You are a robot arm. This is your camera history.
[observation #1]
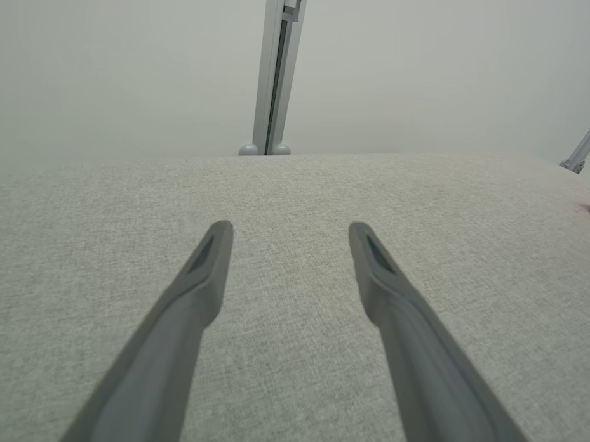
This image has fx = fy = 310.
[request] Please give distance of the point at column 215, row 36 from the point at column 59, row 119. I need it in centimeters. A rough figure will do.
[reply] approximately 28 cm
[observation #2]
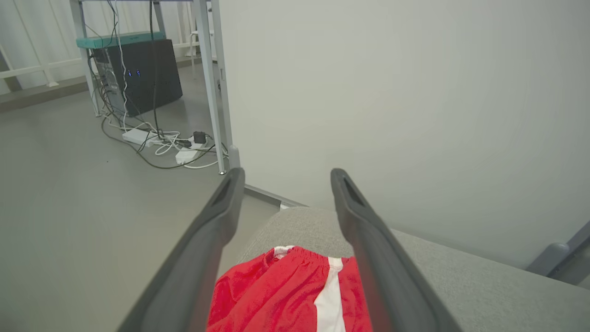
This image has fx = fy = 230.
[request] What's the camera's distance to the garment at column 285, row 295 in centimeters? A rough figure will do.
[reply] approximately 24 cm
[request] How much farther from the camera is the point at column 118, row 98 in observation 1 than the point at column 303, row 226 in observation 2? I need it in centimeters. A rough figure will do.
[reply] 10 cm
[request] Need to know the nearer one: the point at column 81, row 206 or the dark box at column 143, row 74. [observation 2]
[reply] the point at column 81, row 206
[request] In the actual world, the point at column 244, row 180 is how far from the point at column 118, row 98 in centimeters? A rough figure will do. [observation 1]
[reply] approximately 36 cm
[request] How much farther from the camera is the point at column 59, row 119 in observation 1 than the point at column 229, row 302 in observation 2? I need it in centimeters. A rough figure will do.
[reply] 23 cm
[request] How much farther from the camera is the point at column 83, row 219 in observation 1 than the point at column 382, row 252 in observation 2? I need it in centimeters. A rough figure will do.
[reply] 14 cm
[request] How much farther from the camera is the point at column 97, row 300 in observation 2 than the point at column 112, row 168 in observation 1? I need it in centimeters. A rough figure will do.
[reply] 33 cm
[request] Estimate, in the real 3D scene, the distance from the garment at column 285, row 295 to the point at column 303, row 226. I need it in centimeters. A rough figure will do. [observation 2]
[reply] approximately 15 cm
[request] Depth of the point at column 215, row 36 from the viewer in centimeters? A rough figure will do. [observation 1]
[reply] approximately 48 cm
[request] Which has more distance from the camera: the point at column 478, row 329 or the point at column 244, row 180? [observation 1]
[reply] the point at column 244, row 180
